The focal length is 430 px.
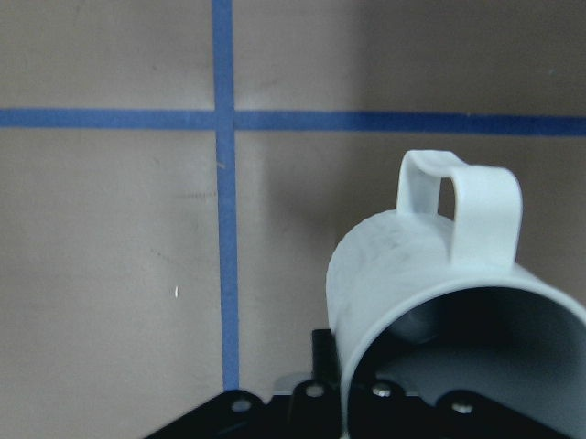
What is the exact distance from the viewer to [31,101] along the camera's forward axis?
213 millimetres

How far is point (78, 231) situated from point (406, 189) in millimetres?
176

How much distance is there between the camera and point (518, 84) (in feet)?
0.689

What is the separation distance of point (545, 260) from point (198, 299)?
196mm

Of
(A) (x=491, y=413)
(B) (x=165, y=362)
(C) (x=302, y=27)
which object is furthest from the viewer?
(B) (x=165, y=362)

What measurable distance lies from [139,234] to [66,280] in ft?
0.173

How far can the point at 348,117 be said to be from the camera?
0.215m

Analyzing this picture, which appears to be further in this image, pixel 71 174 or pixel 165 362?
pixel 165 362

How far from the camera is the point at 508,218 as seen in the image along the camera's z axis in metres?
0.130

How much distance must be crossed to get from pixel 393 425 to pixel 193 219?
161 mm

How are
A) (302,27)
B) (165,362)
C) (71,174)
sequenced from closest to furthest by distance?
1. (302,27)
2. (71,174)
3. (165,362)

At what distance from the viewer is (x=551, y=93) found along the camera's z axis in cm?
21.1

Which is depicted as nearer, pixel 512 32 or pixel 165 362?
pixel 512 32

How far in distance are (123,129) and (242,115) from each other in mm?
61

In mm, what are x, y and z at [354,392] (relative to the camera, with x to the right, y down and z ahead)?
(14, 47, 114)

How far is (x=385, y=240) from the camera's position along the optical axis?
0.594ft

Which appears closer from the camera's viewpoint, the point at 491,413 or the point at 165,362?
the point at 491,413

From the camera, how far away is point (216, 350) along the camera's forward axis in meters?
0.255

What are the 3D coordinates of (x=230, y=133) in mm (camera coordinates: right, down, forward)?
(-36, -44, 218)

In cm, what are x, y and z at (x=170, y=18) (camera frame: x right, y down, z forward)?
(-6.1, -9.5, 20.1)

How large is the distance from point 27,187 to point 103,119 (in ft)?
0.188

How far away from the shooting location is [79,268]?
0.787 feet

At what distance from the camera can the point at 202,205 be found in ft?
0.751
